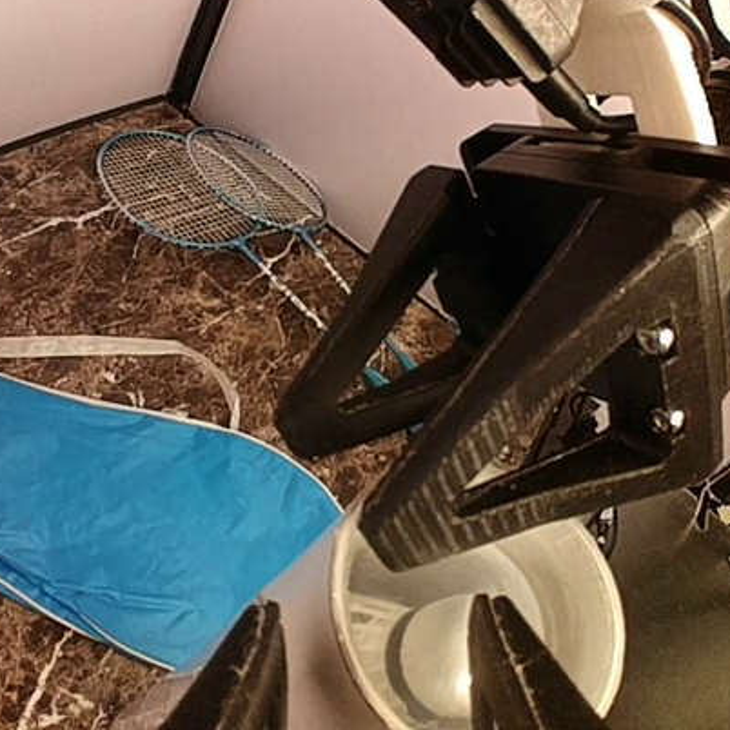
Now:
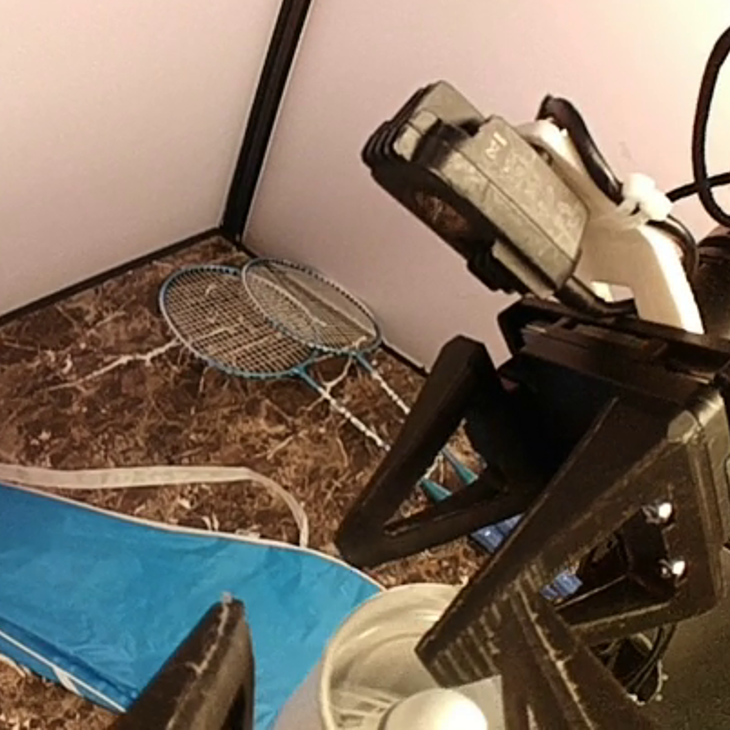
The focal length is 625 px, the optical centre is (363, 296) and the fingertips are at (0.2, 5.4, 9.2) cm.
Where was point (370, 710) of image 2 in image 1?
[367, 620]
